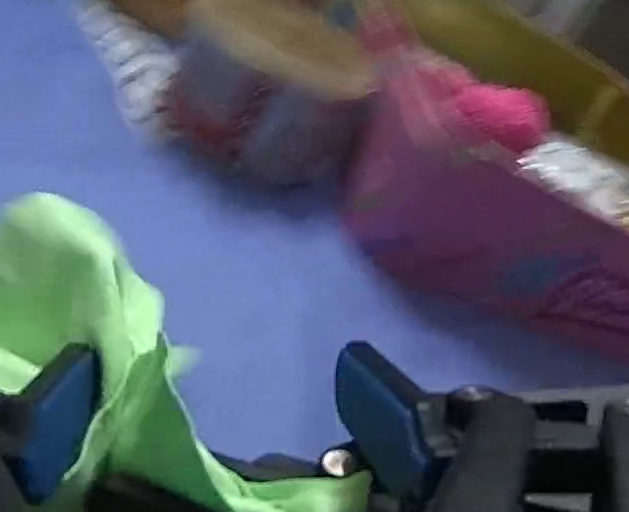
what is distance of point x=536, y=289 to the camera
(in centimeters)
31.9cm

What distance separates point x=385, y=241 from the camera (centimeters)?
29.9cm

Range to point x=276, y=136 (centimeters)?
29.1cm

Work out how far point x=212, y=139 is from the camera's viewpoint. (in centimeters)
29.3cm

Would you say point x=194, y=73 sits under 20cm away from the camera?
Nope

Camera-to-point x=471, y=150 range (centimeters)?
27.1cm

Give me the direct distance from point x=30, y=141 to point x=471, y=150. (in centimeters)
16.6cm

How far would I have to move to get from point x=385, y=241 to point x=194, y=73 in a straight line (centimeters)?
10.5cm

